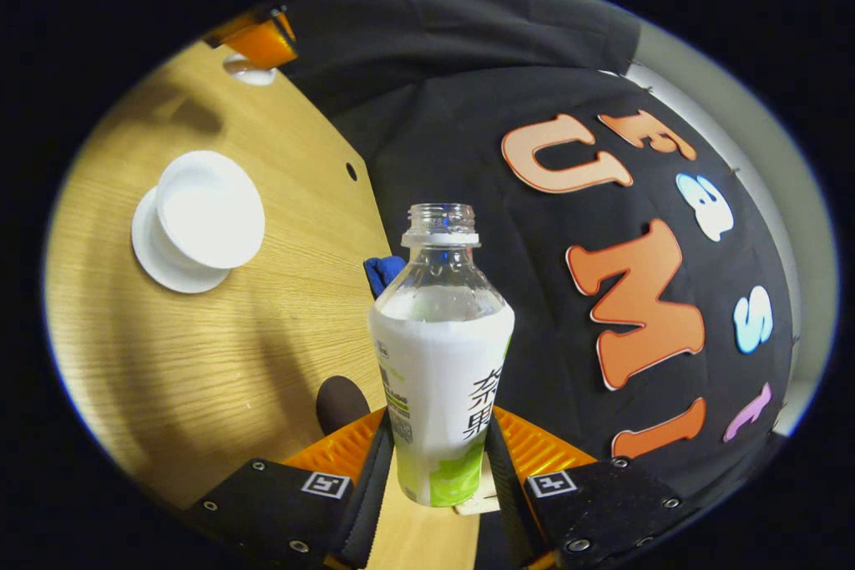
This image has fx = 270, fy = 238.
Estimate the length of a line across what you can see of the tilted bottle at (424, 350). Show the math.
Physical span ≈ 4.9 cm
Edge pixels: (373, 339), (502, 368)
Span in the image = √((502 − 373)² + (368 − 339)²) = 132 px
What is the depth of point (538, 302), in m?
0.497
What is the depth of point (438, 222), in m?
0.094
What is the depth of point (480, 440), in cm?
11.1
